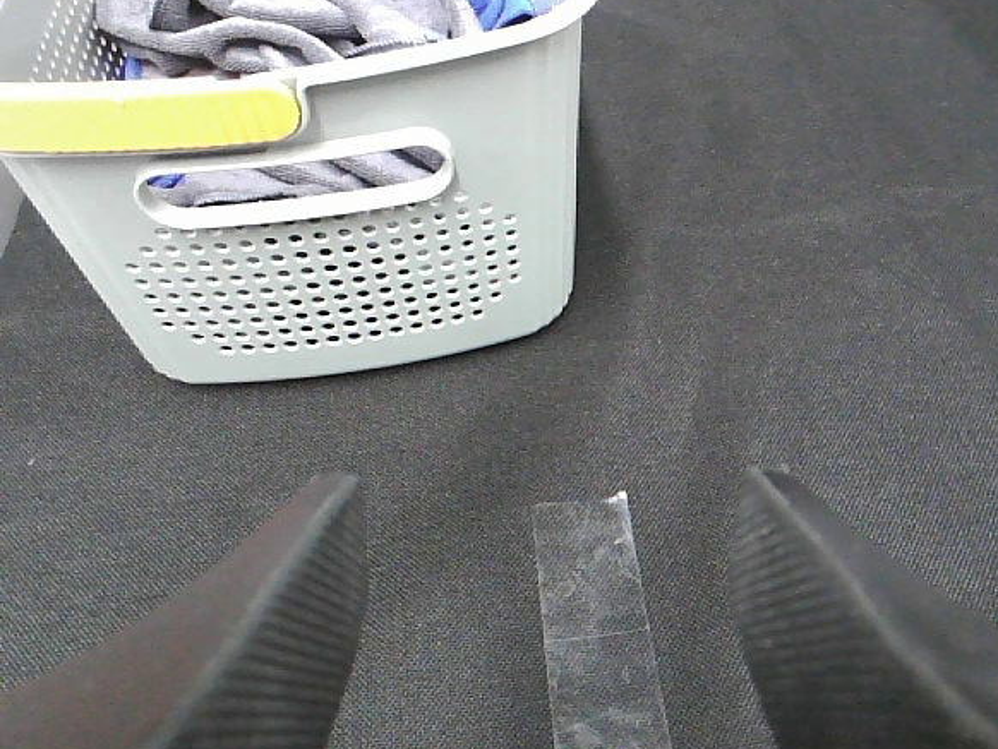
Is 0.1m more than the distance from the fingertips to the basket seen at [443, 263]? Nope
